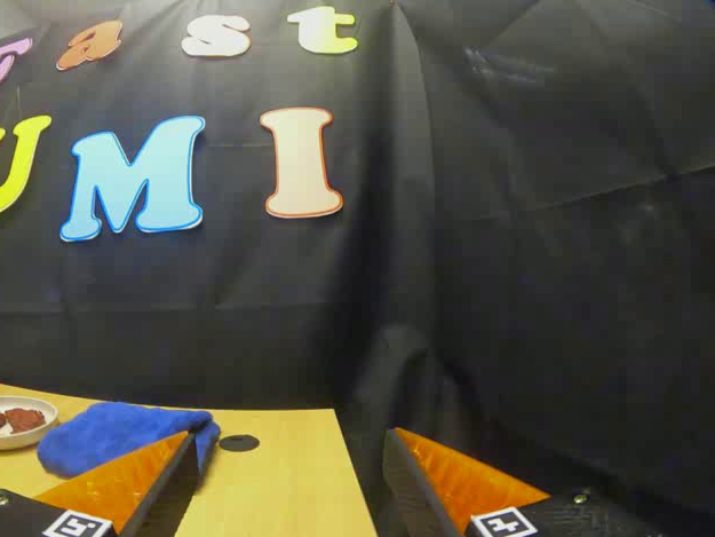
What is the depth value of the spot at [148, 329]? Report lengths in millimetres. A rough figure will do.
664
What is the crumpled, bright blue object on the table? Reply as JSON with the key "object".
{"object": "cloth"}
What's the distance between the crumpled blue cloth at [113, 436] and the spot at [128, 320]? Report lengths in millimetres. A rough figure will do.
418
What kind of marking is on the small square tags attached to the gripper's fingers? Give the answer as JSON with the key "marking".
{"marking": "black-and-white fiducial marker pattern"}
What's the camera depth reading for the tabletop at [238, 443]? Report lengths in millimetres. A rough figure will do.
453
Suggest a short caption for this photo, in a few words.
Robot gripper facing a lettered black backdrop
